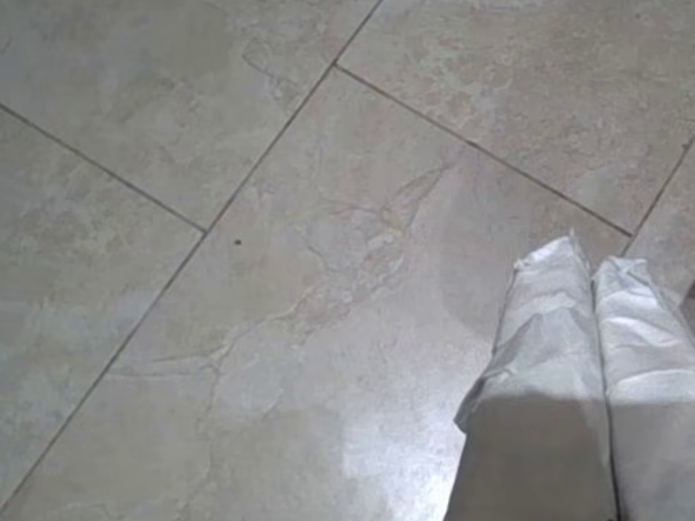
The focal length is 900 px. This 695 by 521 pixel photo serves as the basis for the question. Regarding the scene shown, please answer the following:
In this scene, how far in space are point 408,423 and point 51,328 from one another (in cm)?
32.7

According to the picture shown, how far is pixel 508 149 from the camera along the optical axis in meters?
0.84

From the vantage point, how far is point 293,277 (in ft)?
2.72

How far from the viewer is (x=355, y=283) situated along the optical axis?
2.694ft

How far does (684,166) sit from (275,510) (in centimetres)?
48.3

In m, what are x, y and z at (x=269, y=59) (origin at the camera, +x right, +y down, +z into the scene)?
(-0.070, -0.192, 0.905)

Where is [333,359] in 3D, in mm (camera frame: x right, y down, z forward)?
(-10, 87, 801)

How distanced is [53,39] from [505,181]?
1.511ft

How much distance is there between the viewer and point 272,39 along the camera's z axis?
2.991 ft

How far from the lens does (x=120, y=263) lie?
2.807 feet

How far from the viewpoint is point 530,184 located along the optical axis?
2.714 ft

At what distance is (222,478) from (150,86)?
0.38 meters

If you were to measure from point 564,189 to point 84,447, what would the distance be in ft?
1.57

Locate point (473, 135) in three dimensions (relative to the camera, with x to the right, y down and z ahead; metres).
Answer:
(0.121, -0.118, 0.850)

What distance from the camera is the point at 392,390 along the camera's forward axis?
784 mm

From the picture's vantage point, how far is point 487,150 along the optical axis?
2.767 feet

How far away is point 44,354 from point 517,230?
1.415 ft

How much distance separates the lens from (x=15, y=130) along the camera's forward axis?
2.996 feet
